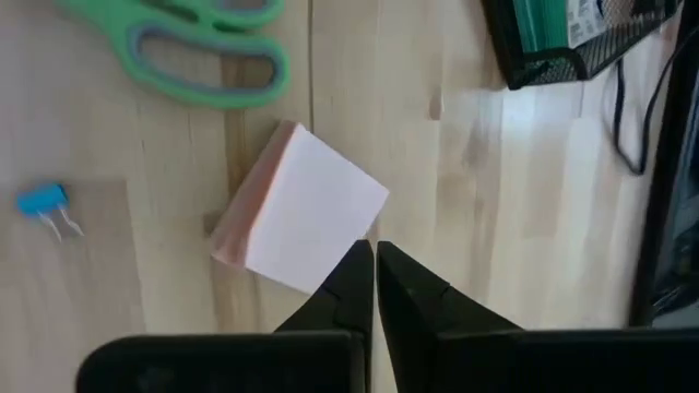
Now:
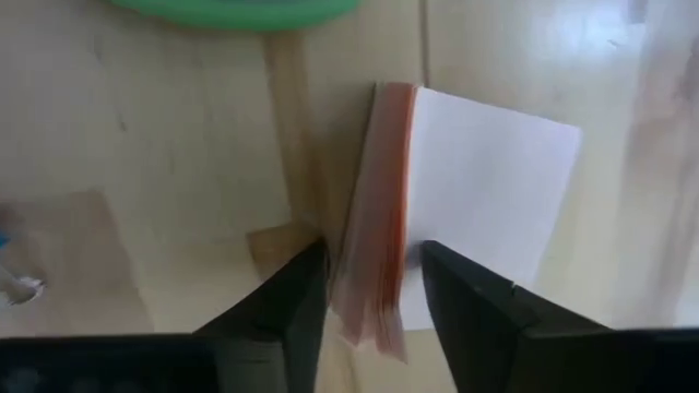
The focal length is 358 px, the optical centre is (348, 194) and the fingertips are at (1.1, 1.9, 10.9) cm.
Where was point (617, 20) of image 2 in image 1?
[421, 117]
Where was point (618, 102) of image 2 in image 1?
[428, 161]
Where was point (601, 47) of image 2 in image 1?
[413, 130]
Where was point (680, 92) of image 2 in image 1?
[466, 160]
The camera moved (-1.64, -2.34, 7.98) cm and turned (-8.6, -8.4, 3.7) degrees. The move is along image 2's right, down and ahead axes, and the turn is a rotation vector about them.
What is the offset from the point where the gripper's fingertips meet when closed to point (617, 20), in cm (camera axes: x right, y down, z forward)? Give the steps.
In image 1: (421, 117)
Lens distortion: small
With the camera's turn undone = (421, 117) rotated by (8.6, 8.4, -3.7) degrees = (475, 47)
Disparity in x = 475 − 617 = -142 px
Pixels from centre = 475 − 348 = 127 px
Depth = (focal length × move right − pixels from centre × move ahead) / disparity = (358 × (-1.64) − 127 × 7.98) / (-142) = (-587.12 − 1013.46) / (-142) = -1600.58 / (-142) = 11.3 cm
Right of the camera ≈ 8.6 cm
Down from the camera ≈ -5.6 cm
From the fingertips = (right, down, depth) − fingertips = (8.6, -5.6, 11.3) − (1.1, 1.9, 10.9) = (7.5, -7.5, 0.4) cm
Is that point where the fingertips would close? no
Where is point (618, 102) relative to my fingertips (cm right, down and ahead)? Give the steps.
In image 1: (428, 161)
Lens distortion: small
With the camera's turn undone = (428, 161) rotated by (8.6, 8.4, -3.7) degrees = (484, 95)
Disparity in x = 484 − 618 = -134 px
Pixels from centre = 484 − 348 = 136 px
Depth = (focal length × move right − pixels from centre × move ahead) / disparity = (358 × (-1.64) − 136 × 7.98) / (-134) = (-587.12 − 1085.28) / (-134) = -1672.4 / (-134) = 12.5 cm
Right of the camera ≈ 9.6 cm
Down from the camera ≈ -3.3 cm
From the fingertips = (right, down, depth) − fingertips = (9.6, -3.3, 12.5) − (1.1, 1.9, 10.9) = (8.5, -5.2, 1.6) cm
Is that point where the fingertips would close? no
